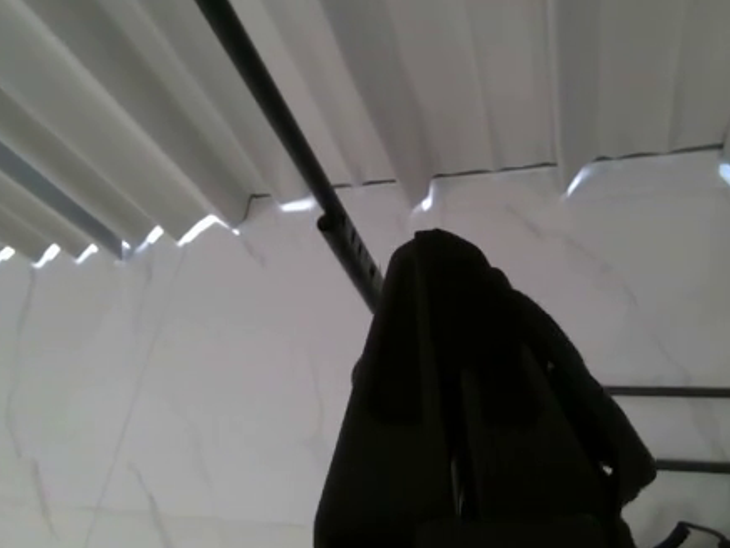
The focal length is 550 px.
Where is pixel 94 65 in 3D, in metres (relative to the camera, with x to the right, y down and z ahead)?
(-0.590, -0.454, 1.200)

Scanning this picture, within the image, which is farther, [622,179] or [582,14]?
[622,179]

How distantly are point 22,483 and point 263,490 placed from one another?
67.5cm

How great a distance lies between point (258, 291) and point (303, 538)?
0.647m

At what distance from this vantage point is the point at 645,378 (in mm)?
1097

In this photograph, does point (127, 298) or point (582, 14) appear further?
point (127, 298)

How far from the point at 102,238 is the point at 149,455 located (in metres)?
0.690

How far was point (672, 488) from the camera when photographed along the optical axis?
3.235 ft

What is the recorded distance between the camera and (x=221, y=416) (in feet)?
4.393

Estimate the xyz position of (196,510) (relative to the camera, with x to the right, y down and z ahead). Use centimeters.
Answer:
(-37.9, 53.3, 124.0)

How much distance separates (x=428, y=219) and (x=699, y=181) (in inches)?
26.22

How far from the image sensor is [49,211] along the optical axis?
1.572 metres

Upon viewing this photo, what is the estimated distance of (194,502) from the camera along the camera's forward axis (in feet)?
4.103

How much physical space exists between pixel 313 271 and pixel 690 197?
3.154ft

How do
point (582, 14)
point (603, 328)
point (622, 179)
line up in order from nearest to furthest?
point (582, 14), point (603, 328), point (622, 179)

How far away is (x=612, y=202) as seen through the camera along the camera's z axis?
1.323 m

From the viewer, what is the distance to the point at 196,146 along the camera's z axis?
1.472 m

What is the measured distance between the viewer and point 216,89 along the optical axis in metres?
1.330

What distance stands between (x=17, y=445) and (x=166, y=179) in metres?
0.812

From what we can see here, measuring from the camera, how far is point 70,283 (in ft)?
5.656

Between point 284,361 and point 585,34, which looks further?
point 284,361

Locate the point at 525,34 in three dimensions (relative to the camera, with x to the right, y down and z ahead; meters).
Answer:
(0.328, -0.490, 1.093)

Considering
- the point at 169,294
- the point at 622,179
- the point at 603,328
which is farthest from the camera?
the point at 169,294
